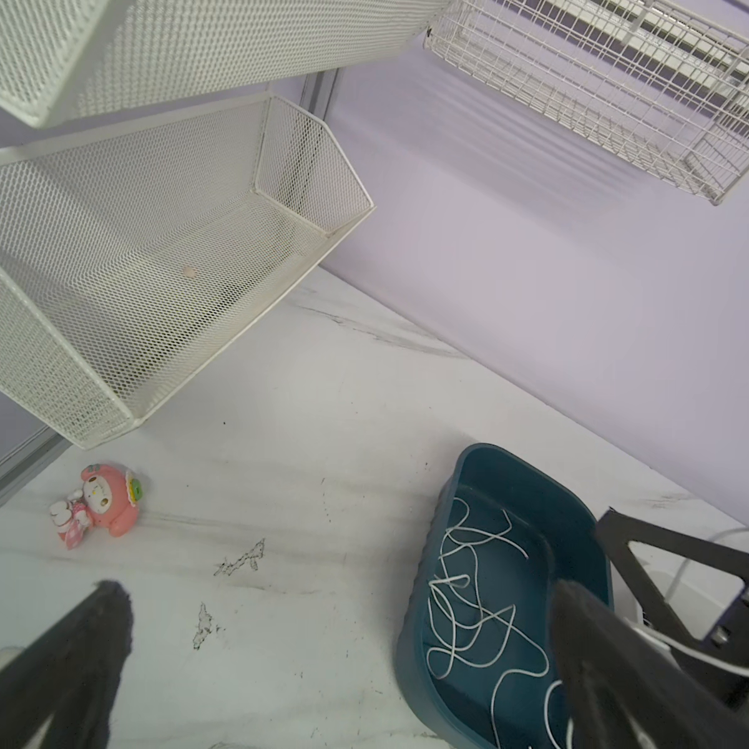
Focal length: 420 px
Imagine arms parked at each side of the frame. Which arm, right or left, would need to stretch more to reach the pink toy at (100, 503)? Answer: right
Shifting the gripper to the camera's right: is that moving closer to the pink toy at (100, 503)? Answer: no
